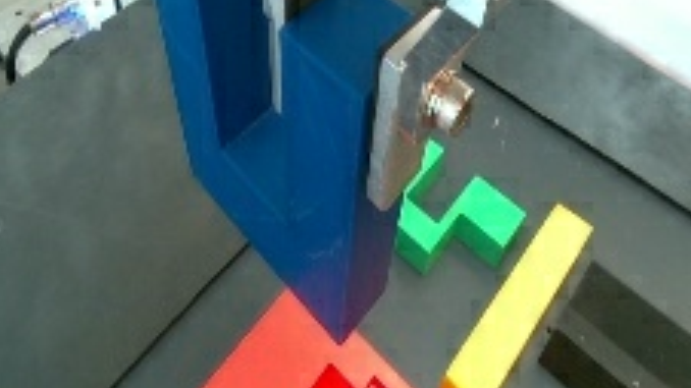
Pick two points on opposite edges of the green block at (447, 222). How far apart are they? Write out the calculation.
True size ≈ 10.3 cm
Edge pixels: (416, 264), (481, 179)
Size in pixels = √((481 - 416)² + (264 - 179)²) = 107 px
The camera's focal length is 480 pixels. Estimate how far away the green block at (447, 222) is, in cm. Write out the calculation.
Distance = focal length × true size / size in pixels = 480 × 10.3 / 107 = 46.2 cm
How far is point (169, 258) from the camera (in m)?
0.459
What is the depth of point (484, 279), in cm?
48.6
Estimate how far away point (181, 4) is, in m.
0.177
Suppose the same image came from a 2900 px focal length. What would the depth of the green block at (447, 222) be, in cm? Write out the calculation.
Distance = focal length × true size / size in pixels = 2900 × 10.3 / 107 = 279.2 cm
